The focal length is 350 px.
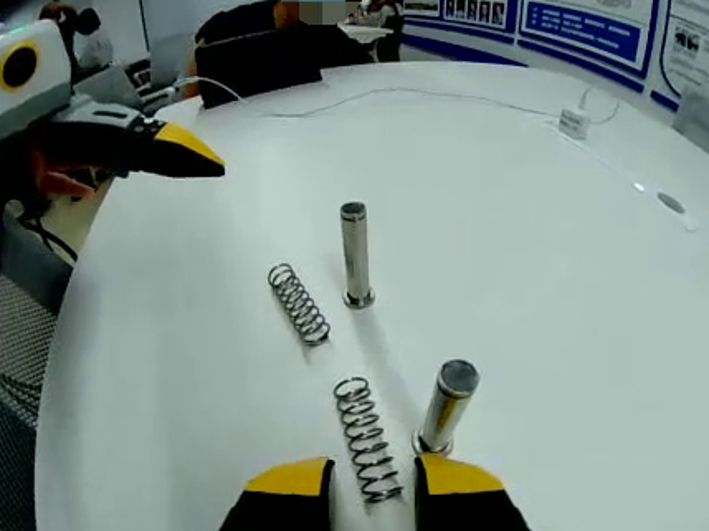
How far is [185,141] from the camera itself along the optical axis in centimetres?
17.0

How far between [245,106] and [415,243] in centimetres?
44.0

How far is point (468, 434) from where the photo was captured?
12.8cm

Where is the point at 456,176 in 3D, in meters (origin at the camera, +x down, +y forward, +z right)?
(-0.079, 0.289, 0.088)

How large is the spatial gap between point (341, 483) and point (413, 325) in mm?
87

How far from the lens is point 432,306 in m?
0.182

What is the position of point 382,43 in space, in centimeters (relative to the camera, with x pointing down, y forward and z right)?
(-158.2, 210.9, 17.1)

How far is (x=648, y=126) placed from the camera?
52.7 cm

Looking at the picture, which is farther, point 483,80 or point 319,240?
point 483,80

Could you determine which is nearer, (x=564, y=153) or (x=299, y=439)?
(x=299, y=439)

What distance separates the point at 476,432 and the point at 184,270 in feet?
0.658

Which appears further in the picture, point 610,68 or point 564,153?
point 610,68

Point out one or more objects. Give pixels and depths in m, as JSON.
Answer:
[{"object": "silver metal pin", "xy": [448, 407], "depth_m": 0.090}, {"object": "small coiled steel spring", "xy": [366, 437], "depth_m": 0.128}]

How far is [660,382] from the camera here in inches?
5.06

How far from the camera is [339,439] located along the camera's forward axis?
131 mm

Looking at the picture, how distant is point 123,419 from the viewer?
136 millimetres

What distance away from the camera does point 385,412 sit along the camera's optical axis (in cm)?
13.9

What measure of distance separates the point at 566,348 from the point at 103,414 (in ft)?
0.819
